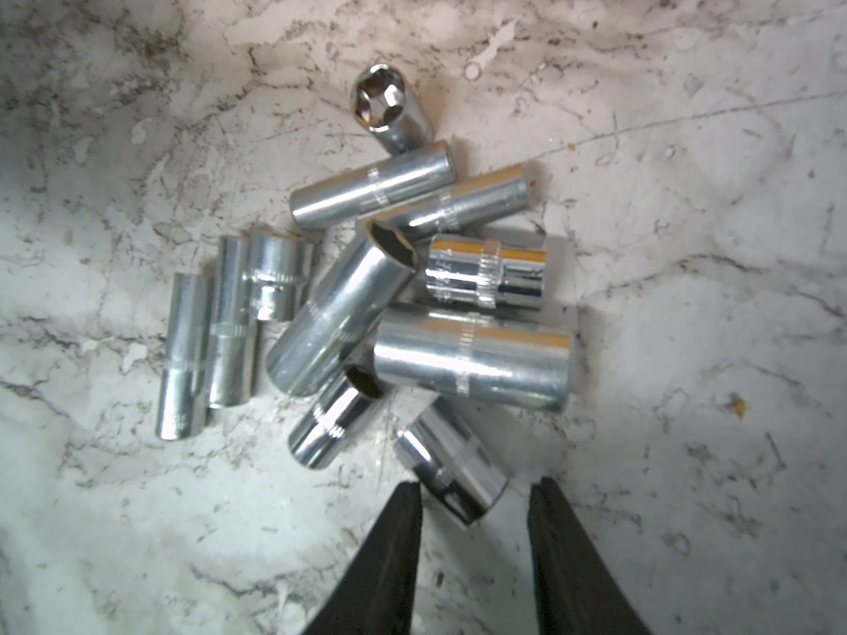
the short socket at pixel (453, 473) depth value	0.094 m
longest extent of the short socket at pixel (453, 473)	0.029 m
